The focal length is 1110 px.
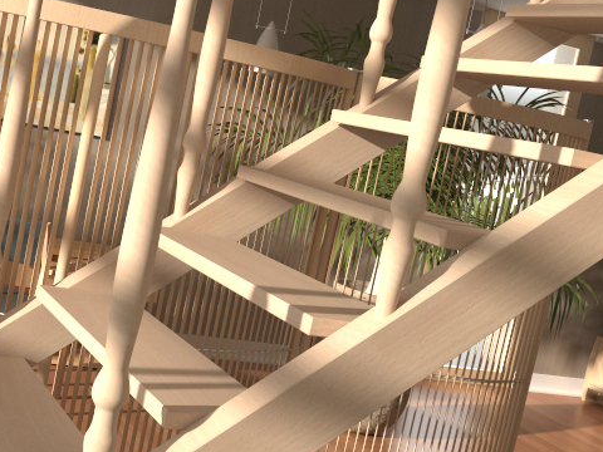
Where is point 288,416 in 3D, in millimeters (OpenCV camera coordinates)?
(-20, 287, 1684)

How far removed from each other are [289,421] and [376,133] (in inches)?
46.9

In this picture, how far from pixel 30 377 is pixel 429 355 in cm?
93

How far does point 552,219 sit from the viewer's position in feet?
6.02

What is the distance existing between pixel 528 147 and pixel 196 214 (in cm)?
85

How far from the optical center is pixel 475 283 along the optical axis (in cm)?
179

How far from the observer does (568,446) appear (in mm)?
6420

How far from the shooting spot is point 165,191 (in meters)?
1.55

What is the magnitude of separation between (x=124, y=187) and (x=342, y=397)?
3.64ft

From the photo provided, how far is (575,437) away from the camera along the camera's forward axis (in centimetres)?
668

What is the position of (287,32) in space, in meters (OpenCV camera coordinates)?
(-0.09, -1.13, 6.54)

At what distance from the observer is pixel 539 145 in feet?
6.55

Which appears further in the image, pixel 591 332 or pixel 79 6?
pixel 591 332

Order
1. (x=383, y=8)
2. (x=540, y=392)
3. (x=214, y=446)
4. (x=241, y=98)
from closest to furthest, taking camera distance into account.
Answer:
(x=214, y=446) < (x=383, y=8) < (x=241, y=98) < (x=540, y=392)

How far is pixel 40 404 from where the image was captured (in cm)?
212

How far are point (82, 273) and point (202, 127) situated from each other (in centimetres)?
43

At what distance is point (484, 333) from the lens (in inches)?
71.5

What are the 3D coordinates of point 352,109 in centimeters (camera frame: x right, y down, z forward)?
(12, -28, 276)

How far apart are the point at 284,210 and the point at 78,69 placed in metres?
3.64

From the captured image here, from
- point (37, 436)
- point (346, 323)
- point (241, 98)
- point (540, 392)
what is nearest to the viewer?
point (346, 323)

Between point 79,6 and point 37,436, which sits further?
point 79,6

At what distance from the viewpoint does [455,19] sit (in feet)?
5.58

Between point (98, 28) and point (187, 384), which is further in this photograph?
point (98, 28)
